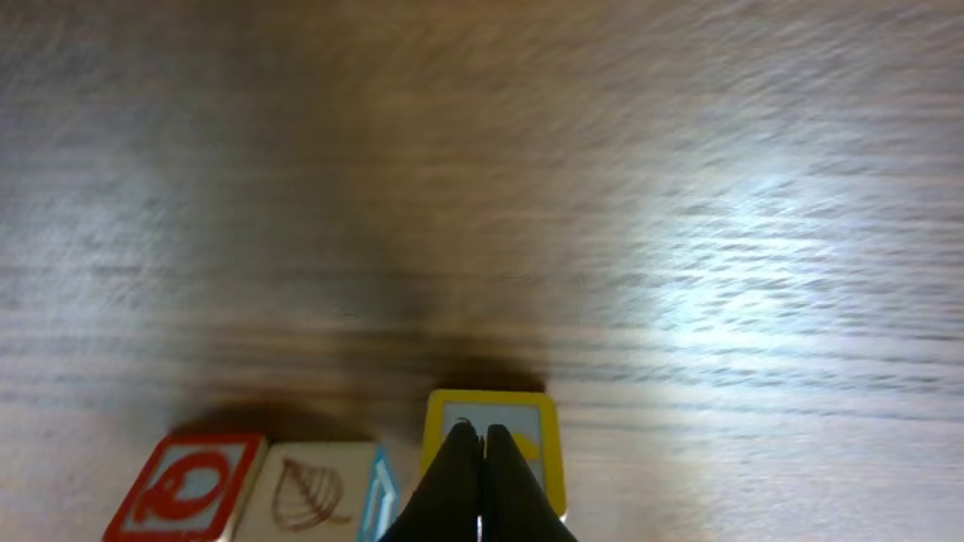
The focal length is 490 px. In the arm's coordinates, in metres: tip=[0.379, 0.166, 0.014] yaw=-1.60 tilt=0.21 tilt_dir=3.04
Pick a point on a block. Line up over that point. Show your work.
Block: at (183, 505)
Where the gripper would land: (479, 362)
Offset right in the image ≈ -0.071 m
Offset up in the image ≈ -0.030 m
Image right, in the arm's axes = (cos(yaw), sin(yaw)) = (cos(-1.60), sin(-1.60)) = (-0.029, -1.000)
Image up, in the arm's axes = (-sin(yaw), cos(yaw)) = (1.000, -0.029)
Move = offset right * image right + offset up * image up = -0.071 * (-0.029, -1.000) + (-0.030) * (1.000, -0.029) = (-0.028, 0.072) m
Target = tip + move = (0.379, 0.166) + (-0.028, 0.072) = (0.351, 0.238) m
Length of the move = sqrt((-0.028)^2 + 0.072^2) = 0.077 m
Already lined up (within 0.02 m)? 0.077 >= 0.02, so no
